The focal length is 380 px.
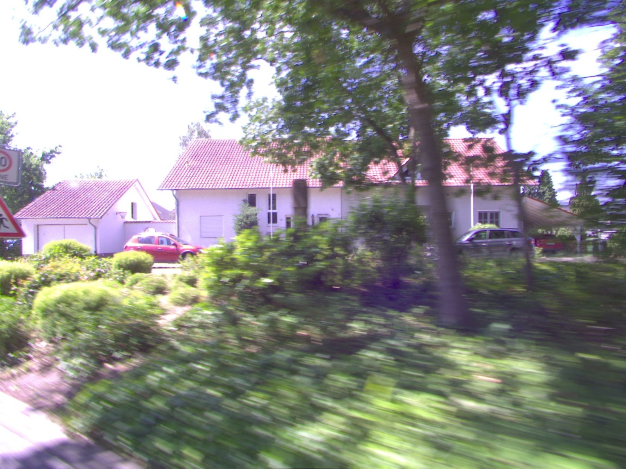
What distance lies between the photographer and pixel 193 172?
24942mm

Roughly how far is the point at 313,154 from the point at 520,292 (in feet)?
15.2

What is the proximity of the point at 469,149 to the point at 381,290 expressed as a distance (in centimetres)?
412

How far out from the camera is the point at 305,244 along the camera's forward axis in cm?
680

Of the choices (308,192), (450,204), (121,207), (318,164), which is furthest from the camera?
(121,207)

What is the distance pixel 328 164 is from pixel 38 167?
817 inches

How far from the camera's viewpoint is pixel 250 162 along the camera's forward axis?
26.1 metres

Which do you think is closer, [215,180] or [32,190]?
[215,180]

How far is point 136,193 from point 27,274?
1864 cm

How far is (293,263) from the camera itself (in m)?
6.60

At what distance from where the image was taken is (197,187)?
23.0 metres

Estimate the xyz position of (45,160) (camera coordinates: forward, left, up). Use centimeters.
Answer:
(2579, 1795, 478)

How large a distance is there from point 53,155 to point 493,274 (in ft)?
91.8

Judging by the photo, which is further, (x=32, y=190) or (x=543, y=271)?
(x=32, y=190)

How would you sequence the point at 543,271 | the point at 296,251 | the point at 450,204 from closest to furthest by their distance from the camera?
1. the point at 450,204
2. the point at 296,251
3. the point at 543,271

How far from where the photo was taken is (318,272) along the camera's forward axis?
601 centimetres

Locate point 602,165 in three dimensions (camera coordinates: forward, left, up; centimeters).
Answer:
(388, -290, 66)

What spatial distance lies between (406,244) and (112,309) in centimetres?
539

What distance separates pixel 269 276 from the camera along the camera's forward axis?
6488 mm

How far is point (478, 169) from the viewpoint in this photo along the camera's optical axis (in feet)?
32.9

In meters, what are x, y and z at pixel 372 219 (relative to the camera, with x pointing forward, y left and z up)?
(8.15, -1.26, 0.30)

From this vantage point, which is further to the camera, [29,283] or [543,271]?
[543,271]

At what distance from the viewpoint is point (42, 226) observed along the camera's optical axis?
70.7ft
